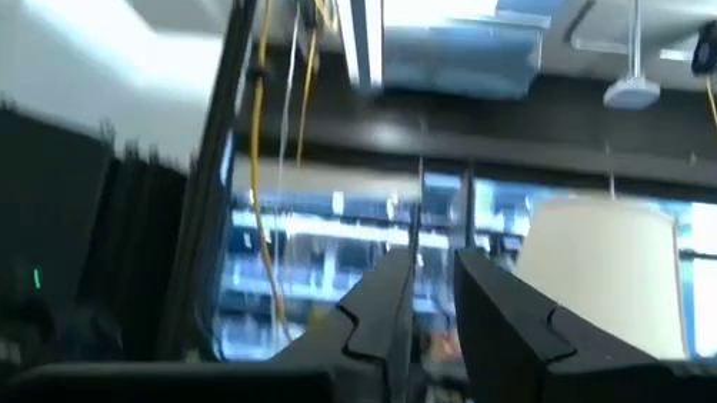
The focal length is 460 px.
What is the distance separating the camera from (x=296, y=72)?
3.496 metres

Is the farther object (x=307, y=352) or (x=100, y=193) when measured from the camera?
(x=100, y=193)

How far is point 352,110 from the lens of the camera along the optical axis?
3468 millimetres

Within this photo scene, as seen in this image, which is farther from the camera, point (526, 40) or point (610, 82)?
point (610, 82)

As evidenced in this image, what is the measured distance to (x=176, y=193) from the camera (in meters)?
2.793

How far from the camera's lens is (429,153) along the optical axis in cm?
343.8

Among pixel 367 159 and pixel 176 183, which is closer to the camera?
pixel 176 183

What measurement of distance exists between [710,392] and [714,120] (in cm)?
435.3

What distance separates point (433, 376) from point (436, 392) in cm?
2.3

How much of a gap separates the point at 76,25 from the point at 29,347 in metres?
2.428

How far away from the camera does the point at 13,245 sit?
7.207 feet

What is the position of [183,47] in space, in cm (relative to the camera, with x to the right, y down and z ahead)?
(-111.5, -98.5, 304.4)

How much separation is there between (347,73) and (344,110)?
11.10 inches

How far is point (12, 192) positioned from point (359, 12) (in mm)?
1896

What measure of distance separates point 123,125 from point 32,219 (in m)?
0.789

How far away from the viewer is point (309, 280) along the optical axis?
3.537 m

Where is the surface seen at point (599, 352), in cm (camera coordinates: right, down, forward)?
(3.2, 2.0, 5.9)

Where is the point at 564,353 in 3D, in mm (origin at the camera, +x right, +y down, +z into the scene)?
(27, 20, 60)

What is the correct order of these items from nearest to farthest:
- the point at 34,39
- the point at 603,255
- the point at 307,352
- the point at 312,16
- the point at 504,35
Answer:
the point at 307,352, the point at 603,255, the point at 34,39, the point at 504,35, the point at 312,16

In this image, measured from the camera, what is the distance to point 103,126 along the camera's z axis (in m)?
2.736

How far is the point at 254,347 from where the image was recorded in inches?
137.89

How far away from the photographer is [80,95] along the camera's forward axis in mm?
2646

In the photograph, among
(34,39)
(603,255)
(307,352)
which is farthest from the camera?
(34,39)
